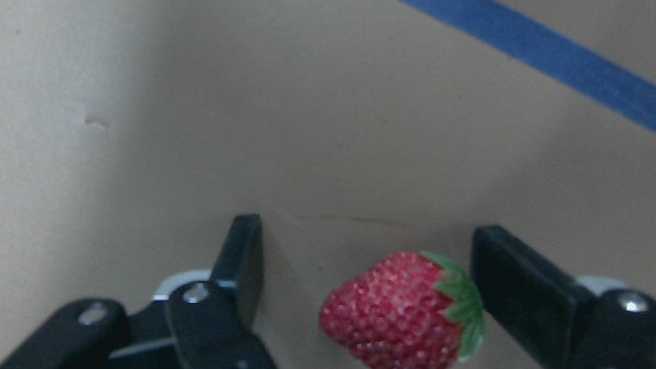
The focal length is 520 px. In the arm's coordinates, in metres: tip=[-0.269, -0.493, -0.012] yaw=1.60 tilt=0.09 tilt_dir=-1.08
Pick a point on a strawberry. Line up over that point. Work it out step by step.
Strawberry: pixel (407, 316)
Going straight down, the gripper lands at: (371, 238)
Error right in the image ≈ 0.010 m
Error up in the image ≈ 0.001 m
Image right, in the arm's axes = (cos(yaw), sin(yaw)) = (cos(1.60), sin(1.60)) = (-0.029, 1.000)
Image up, in the arm's axes = (-sin(yaw), cos(yaw)) = (-1.000, -0.029)
Move = error right * image right + error up * image up = 0.010 * (-0.029, 1.000) + 0.001 * (-1.000, -0.029) = (-0.001, 0.010) m
New position = tip + move = (-0.269, -0.493) + (-0.001, 0.010) = (-0.270, -0.483) m
Length of the move = sqrt((-0.001)^2 + 0.010^2) = 0.010 m
Lined up before moving (within 0.02 m)? 0.010 < 0.02, so yes
